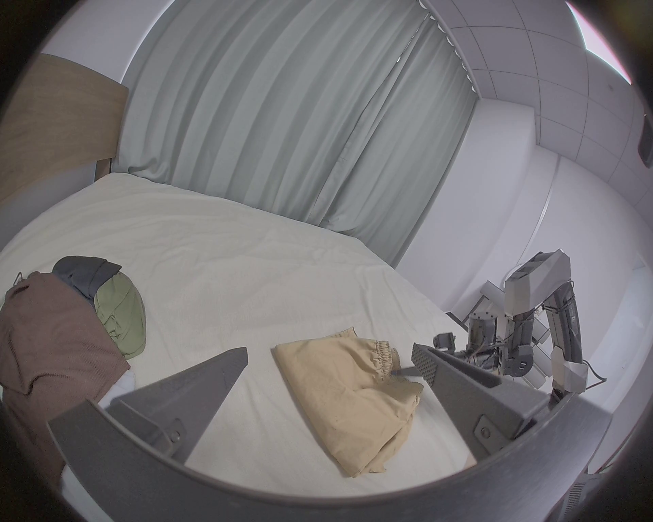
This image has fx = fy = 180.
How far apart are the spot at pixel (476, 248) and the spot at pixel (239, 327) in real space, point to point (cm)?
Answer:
236.3 cm
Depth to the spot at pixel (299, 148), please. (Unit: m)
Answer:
1.025 m
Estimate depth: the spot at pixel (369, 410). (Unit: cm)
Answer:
22.7 cm
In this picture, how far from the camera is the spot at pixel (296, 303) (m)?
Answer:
0.456 m
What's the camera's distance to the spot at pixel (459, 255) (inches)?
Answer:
69.1 in
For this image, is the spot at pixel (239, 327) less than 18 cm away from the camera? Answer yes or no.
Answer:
no
